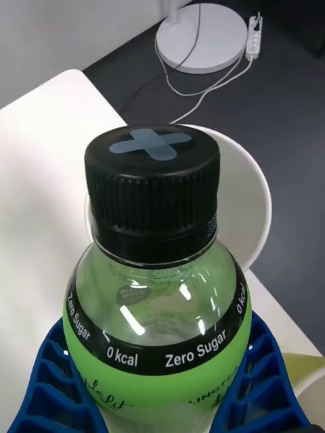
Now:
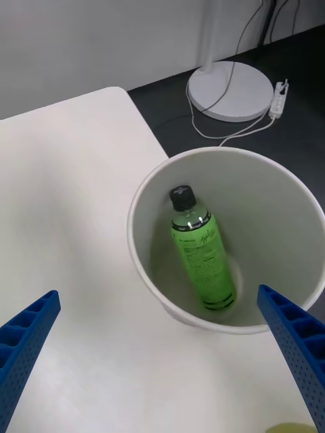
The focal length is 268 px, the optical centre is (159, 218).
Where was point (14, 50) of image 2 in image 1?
out of view
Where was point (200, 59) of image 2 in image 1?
[163, 8]
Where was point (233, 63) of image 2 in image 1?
[200, 6]
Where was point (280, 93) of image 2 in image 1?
[255, 29]
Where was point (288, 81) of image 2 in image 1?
[261, 14]
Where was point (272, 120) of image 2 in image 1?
[250, 61]
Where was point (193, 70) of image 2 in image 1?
[158, 24]
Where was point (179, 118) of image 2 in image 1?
[154, 80]
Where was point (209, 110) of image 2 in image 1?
[183, 65]
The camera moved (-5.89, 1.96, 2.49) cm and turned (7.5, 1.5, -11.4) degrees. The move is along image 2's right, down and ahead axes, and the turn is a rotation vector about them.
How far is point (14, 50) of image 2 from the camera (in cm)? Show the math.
In image 1: out of view, so can't triangulate
Estimated depth ≈ 129.3 cm
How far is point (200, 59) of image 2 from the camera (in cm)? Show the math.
In image 1: (163, 8)
Lens distortion: too large to triangulate
Estimated depth ≈ 191.4 cm
